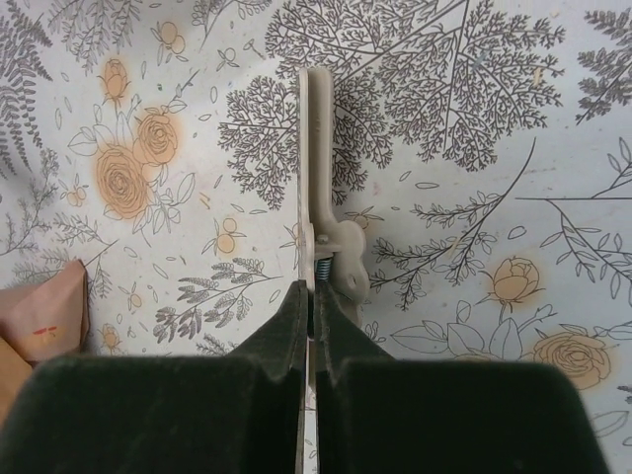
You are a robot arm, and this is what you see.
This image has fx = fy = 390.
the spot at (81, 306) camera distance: 26.6 centimeters
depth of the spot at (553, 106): 13.4 centimeters
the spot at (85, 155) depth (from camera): 23.3 centimeters
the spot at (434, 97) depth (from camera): 14.8 centimeters
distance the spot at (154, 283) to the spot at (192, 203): 6.5 centimeters
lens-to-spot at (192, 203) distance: 21.0 centimeters
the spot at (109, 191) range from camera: 23.3 centimeters
